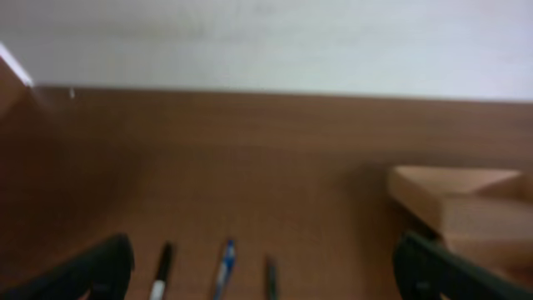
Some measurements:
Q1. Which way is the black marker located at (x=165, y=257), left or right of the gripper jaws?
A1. left

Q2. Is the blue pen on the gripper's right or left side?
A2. left

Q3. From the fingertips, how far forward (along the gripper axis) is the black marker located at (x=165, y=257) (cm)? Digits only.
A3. 19.3

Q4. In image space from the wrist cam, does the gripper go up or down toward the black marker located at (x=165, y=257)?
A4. down

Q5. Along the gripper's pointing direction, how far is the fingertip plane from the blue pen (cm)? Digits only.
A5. 19.0

